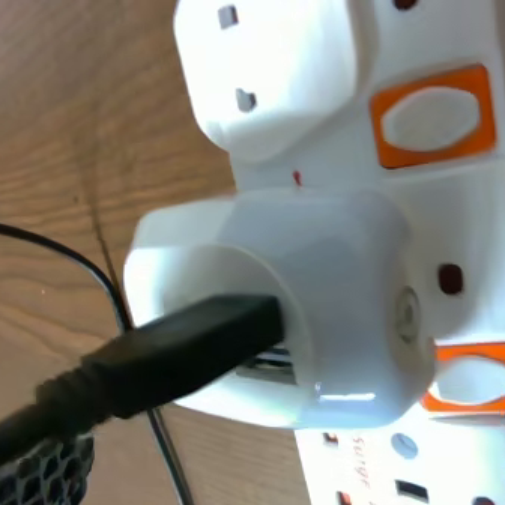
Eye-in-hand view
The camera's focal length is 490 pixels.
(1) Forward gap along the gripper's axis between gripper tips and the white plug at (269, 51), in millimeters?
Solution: Looks like 43 millimeters.
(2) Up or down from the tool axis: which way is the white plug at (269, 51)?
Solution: Move the gripper up.
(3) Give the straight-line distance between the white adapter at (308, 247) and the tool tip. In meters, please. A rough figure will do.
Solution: 0.04 meters from the fingertips.
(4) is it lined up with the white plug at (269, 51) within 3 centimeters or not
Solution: no
